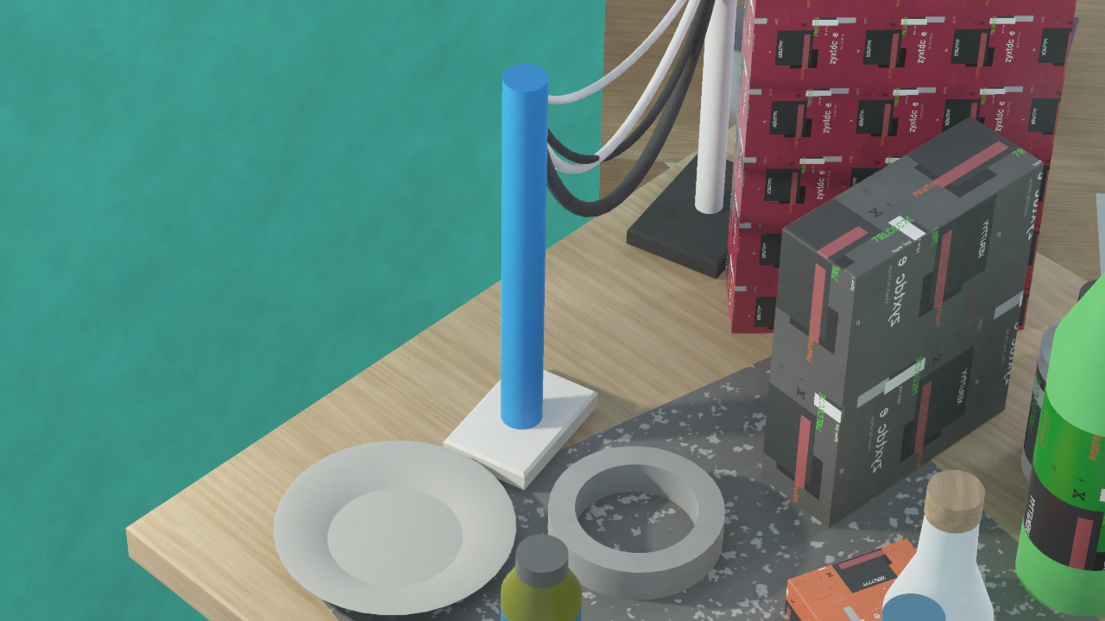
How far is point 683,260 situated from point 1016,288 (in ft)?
0.868

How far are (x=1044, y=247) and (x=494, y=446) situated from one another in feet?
4.025

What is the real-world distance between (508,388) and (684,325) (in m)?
0.170

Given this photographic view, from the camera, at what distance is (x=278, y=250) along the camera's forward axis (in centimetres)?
214.6

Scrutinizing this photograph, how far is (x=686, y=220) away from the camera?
206.8 centimetres

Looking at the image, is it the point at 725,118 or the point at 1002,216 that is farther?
the point at 725,118

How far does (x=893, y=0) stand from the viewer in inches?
71.92

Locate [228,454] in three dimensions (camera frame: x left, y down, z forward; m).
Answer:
(0.238, 0.106, 2.222)

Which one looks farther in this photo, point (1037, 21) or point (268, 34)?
point (268, 34)

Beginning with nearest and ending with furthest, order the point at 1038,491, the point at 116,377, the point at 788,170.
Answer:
the point at 1038,491, the point at 788,170, the point at 116,377

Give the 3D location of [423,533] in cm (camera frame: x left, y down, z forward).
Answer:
(7.9, 13.7, 185.8)

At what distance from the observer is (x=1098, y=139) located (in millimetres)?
2815

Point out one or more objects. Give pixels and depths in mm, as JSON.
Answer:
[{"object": "bottle", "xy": [541, 583], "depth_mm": 1707}, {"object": "plate", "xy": [394, 527], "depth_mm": 1862}]

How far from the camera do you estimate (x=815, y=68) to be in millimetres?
1859

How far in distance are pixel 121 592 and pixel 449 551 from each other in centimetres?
44.3

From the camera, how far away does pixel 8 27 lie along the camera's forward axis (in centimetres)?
183.5

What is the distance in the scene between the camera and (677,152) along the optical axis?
279.2 centimetres

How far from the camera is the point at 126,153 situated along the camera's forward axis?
1.973 meters
